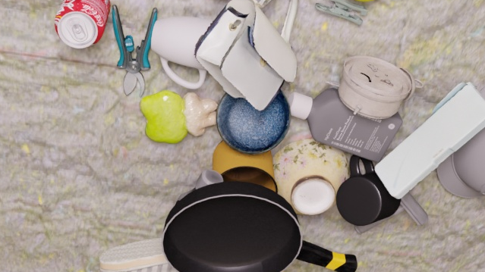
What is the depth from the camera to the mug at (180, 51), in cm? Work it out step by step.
Opposite edges: (189, 16), (189, 89)
Actual span across the view ≈ 10.4 cm
Span in the image = 89 - 16 = 73 px
Focal length ≈ 700 px
Distance from the camera = focal length · actual span / span in the image = 700 · 10.4 / 73 = 99.7 cm
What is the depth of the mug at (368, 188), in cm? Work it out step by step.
Opposite edges: (351, 156), (394, 213)
Actual span across the view ≈ 11.5 cm
Span in the image = √((394 - 351)² + (213 - 156)²) = 71 px
Distance from the camera = focal length · actual span / span in the image = 700 · 11.5 / 71 = 113.4 cm
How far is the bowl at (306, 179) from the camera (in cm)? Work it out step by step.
Opposite edges: (308, 134), (308, 215)
Actual span across the view ≈ 13.3 cm
Span in the image = 215 - 134 = 81 px
Distance from the camera = focal length · actual span / span in the image = 700 · 13.3 / 81 = 114.9 cm
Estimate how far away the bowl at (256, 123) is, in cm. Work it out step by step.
Opposite edges: (216, 122), (289, 122)
Actual span across the view ≈ 11.1 cm
Span in the image = 289 - 216 = 73 px
Distance from the camera = focal length · actual span / span in the image = 700 · 11.1 / 73 = 106.4 cm
